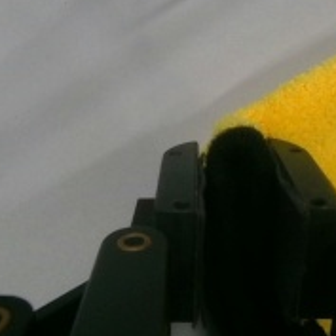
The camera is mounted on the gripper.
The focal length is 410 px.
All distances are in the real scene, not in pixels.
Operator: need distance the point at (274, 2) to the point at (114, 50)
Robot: Just about 6.0 centimetres.
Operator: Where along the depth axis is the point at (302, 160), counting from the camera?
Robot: About 8.3 centimetres from the camera.
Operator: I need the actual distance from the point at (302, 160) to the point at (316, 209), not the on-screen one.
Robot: Just about 1.8 centimetres.
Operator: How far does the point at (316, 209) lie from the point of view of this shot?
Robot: 6.7 centimetres or so.
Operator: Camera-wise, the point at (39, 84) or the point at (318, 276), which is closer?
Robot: The point at (318, 276) is nearer.
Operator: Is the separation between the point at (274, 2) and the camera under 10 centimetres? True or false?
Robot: false
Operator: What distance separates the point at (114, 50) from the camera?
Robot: It's about 13.0 centimetres away.
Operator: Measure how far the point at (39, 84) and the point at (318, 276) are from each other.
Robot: About 9.4 centimetres, straight-line.
